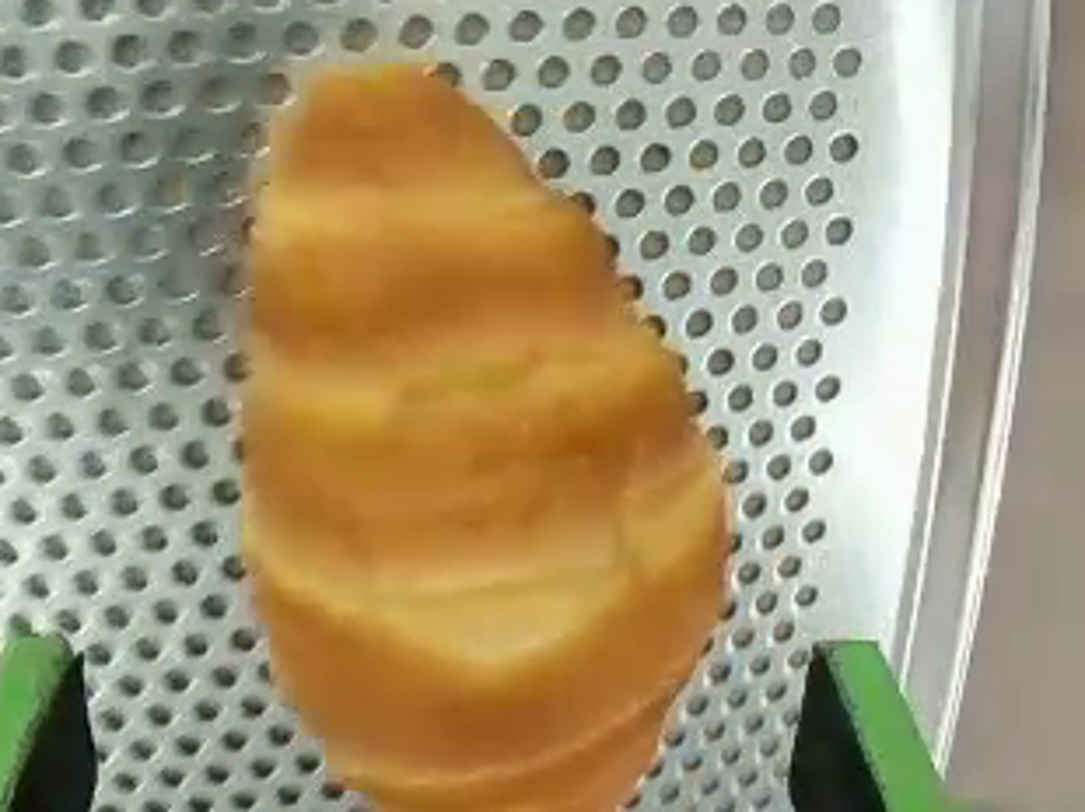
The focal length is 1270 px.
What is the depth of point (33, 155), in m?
0.177
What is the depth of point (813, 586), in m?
0.223
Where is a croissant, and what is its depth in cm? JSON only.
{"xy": [488, 530], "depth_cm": 15.4}
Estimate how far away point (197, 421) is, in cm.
19.3
